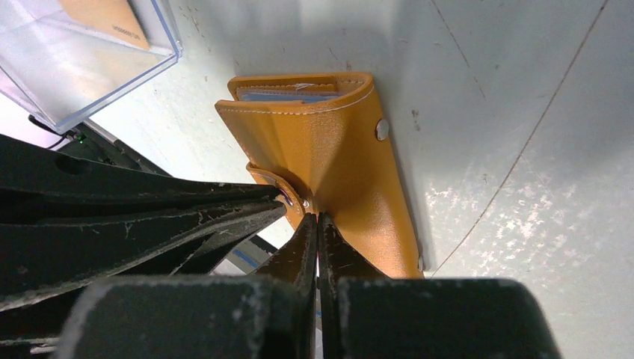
Measured from the fingertips, the orange-tan stitched-leather folding card holder at (300, 119) is 6.0 centimetres away.
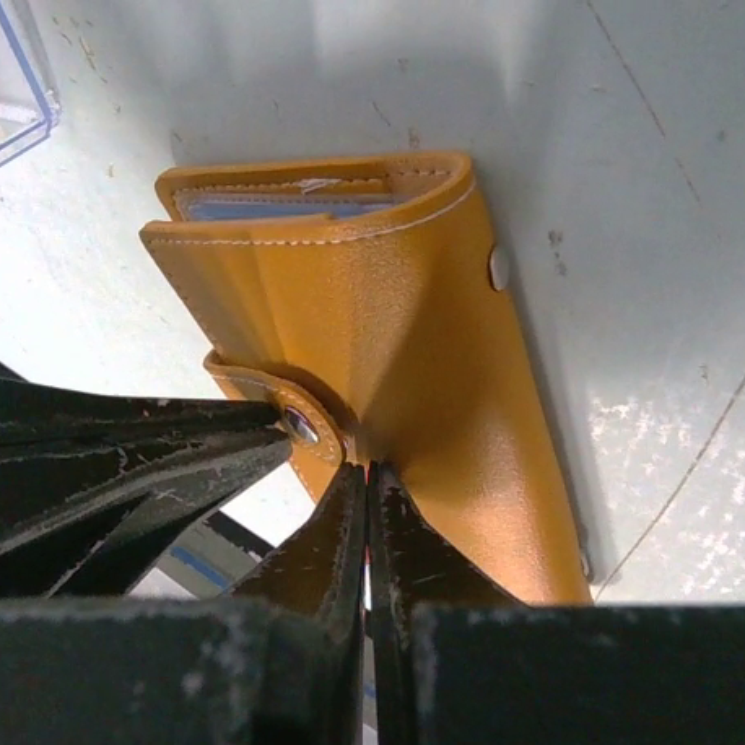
Measured from the fingertips, the orange-tan stitched-leather folding card holder at (321, 256) is 5.8 centimetres away.
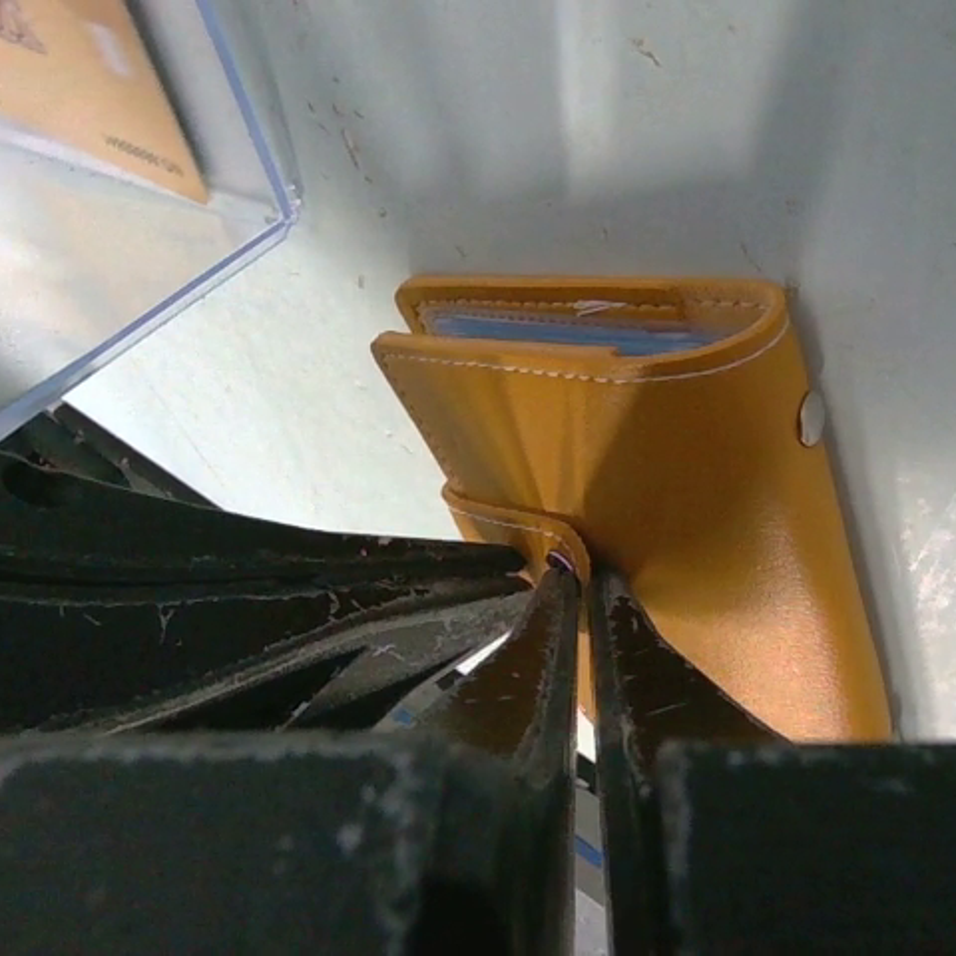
Measured from the fingertips, the card holder at (600, 393) is 5.0 centimetres away.
